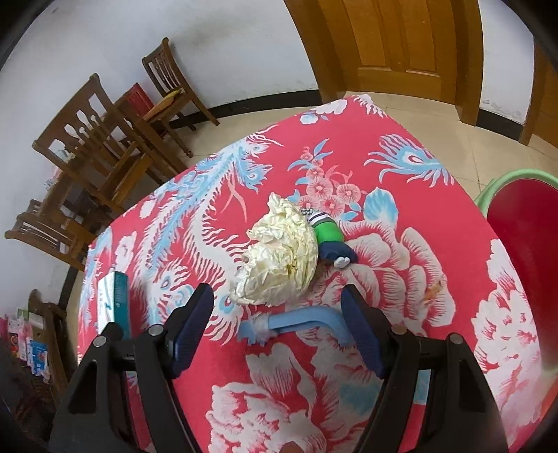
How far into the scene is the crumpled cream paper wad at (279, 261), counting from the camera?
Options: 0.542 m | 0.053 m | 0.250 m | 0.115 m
0.115 m
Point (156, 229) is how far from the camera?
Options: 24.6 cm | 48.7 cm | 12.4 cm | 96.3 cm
24.6 cm
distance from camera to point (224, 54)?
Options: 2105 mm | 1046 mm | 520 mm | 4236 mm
1046 mm
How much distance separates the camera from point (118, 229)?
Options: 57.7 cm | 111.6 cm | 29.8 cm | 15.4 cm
29.8 cm
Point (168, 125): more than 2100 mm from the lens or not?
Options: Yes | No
No
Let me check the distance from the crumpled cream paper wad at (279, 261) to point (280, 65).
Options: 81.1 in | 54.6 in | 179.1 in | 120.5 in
54.6 in
